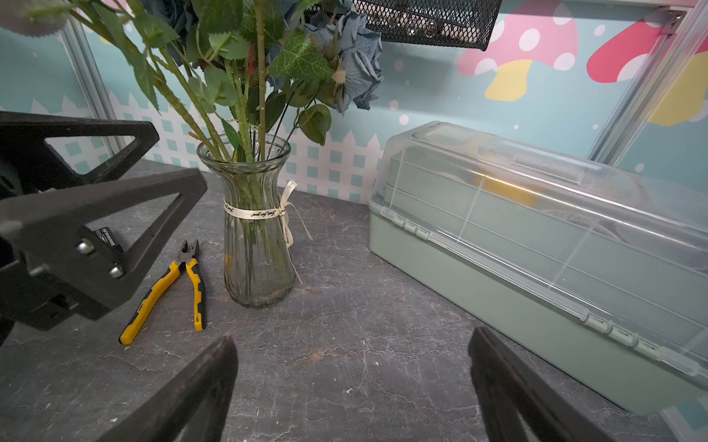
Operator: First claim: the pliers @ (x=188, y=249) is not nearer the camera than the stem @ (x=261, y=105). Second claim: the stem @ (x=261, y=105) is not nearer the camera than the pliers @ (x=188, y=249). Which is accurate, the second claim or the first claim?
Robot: the first claim
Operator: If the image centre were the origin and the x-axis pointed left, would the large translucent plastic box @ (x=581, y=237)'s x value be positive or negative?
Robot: negative
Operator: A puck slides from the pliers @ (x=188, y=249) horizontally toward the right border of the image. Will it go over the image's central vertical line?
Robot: yes
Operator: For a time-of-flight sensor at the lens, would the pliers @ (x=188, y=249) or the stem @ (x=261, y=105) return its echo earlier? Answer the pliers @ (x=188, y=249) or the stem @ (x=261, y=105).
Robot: the stem
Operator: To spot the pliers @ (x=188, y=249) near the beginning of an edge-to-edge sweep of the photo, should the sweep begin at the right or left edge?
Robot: left
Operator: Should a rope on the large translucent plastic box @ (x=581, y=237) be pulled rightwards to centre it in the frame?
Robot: no
